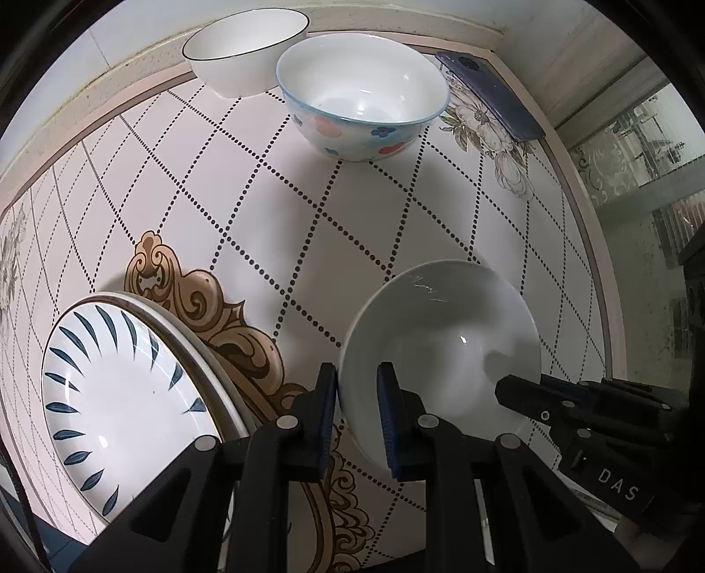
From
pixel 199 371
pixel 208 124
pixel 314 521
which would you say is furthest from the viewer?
pixel 208 124

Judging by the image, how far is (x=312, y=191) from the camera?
0.177 metres

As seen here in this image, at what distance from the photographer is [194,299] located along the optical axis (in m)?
0.157

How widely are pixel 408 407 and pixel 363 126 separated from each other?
0.136m

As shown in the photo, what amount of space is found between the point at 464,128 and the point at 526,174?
0.260ft

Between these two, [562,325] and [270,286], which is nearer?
[270,286]

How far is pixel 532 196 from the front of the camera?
0.207 m

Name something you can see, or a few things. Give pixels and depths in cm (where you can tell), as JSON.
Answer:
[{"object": "pale wall", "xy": [146, 26]}, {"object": "dotted-diamond tabletop", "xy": [287, 220], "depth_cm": 17.2}, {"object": "gold scroll", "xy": [206, 303], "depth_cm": 15.9}, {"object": "plain white ceramic bowl", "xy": [440, 347], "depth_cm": 14.9}, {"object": "white floral-print bowl", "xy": [361, 97], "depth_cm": 19.5}]

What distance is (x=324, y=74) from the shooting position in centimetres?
18.0

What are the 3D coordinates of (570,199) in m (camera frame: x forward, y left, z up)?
(0.219, -0.252, 0.115)

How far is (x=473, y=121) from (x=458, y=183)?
9.2 cm

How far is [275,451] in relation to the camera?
0.063 meters

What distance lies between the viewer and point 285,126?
18.1cm

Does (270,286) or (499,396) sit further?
(270,286)

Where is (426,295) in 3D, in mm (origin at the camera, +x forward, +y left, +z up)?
(138, -39, 2)

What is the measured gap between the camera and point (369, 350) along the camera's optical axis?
0.448ft

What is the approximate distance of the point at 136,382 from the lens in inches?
4.91

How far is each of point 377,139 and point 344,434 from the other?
7.29 inches
